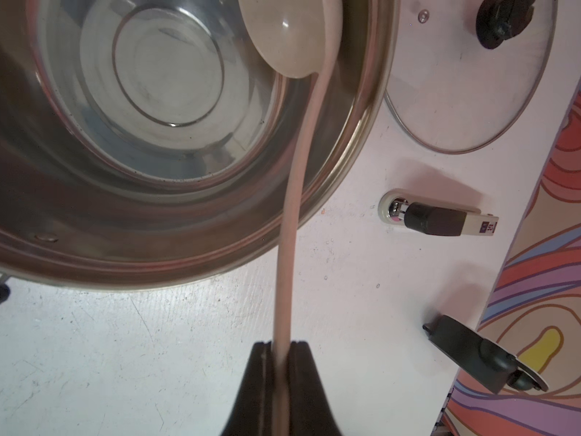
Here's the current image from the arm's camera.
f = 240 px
Camera distance of the spot at pixel x=362, y=140?

It's roughly 5.6in from the lens.

Camera distance of the spot at pixel x=39, y=289?

It's roughly 8.6in from the lens.

Camera distance of the spot at pixel x=308, y=372?

It's roughly 2.9in from the lens.

Camera distance of the spot at pixel x=106, y=178?

It's roughly 7.9in from the lens.

